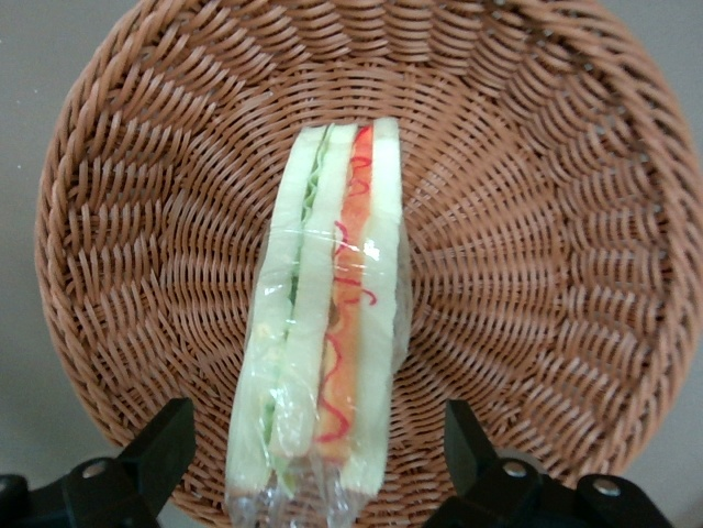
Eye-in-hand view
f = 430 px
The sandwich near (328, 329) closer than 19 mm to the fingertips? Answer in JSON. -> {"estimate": false}
